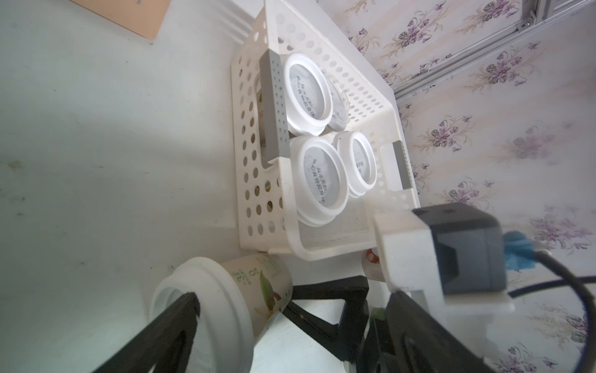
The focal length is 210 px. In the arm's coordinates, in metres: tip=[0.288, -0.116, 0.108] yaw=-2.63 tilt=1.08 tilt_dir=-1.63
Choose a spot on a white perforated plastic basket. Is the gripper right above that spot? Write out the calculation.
White perforated plastic basket: at (272, 231)
Where the gripper would land: (249, 295)
Offset right in the image ≈ 0.025 m
Offset up in the image ≈ 0.038 m
Image right, in the arm's axes = (cos(yaw), sin(yaw)) = (cos(-2.63), sin(-2.63)) = (-0.872, -0.490)
Image up, in the arm's axes = (-sin(yaw), cos(yaw)) = (0.490, -0.872)
Move = offset right × image right + offset up × image up = 0.025 × (-0.872, -0.490) + 0.038 × (0.490, -0.872) = (-0.003, -0.045) m
Goal = tip + move = (0.288, -0.116) + (-0.003, -0.045) = (0.285, -0.161) m
Distance to move = √((-0.003)² + (-0.045)²) = 0.045 m
Lined up (within 0.02 m)? 0.045 ≥ 0.02, so no
